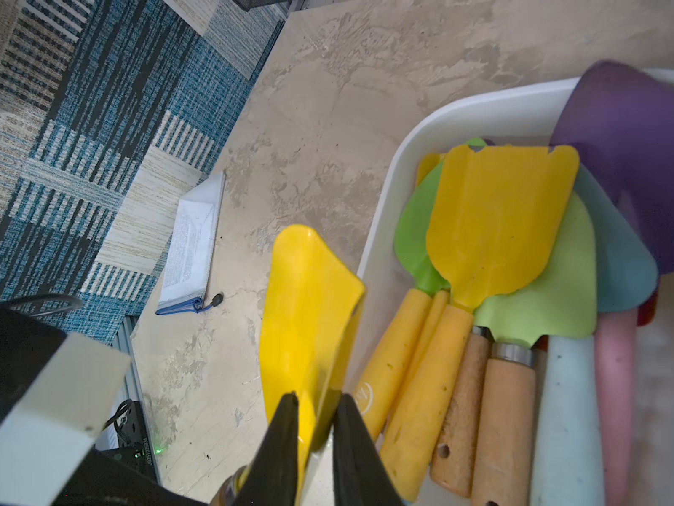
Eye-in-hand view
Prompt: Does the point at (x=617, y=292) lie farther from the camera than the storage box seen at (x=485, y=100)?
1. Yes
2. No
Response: 2.

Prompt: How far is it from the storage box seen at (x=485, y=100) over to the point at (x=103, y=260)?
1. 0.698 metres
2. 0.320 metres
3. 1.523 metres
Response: 1.

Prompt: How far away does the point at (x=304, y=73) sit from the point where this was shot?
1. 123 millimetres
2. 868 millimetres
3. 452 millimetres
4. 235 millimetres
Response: 3.

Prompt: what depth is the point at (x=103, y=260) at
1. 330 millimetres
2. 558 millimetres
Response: 2.

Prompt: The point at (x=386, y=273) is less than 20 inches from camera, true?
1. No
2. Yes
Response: 2.

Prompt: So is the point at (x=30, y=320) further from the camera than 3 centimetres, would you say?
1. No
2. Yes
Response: 2.

